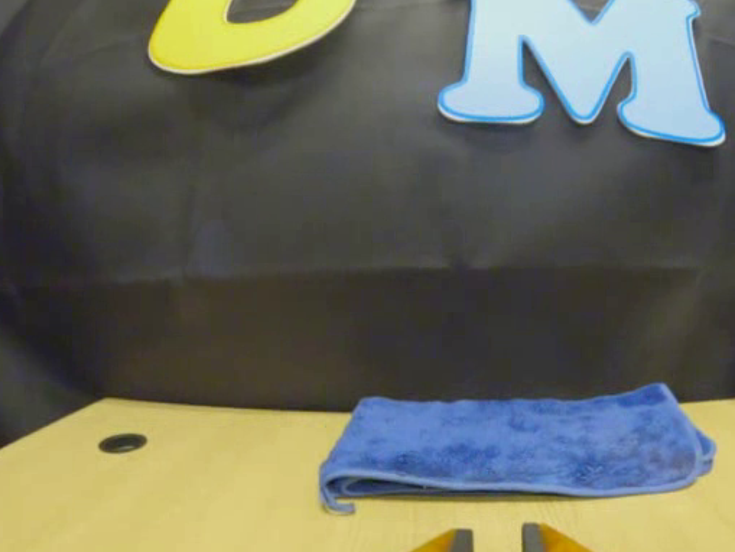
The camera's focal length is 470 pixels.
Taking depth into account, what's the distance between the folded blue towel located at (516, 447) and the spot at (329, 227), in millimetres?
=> Around 338 millimetres.
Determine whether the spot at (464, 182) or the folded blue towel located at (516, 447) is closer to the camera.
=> I'd say the folded blue towel located at (516, 447).
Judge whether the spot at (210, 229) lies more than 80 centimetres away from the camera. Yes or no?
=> No.
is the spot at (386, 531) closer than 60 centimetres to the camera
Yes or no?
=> Yes.
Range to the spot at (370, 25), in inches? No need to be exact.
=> About 21 inches.
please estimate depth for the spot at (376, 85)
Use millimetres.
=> The depth is 530 millimetres.
